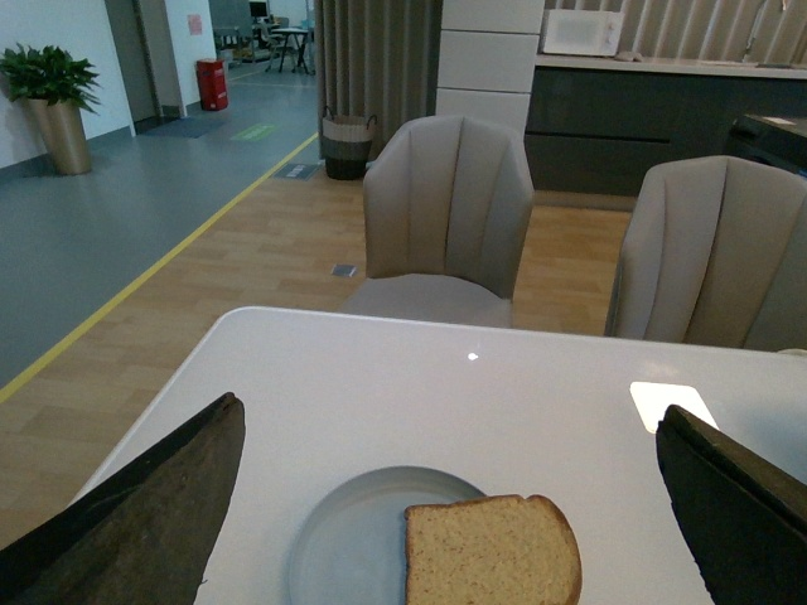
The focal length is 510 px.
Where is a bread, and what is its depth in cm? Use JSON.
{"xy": [497, 548], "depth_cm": 41.1}
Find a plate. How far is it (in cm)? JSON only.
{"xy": [348, 557], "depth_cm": 43.9}
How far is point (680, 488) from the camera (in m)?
0.092
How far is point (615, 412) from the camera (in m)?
0.629
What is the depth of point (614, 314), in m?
1.120
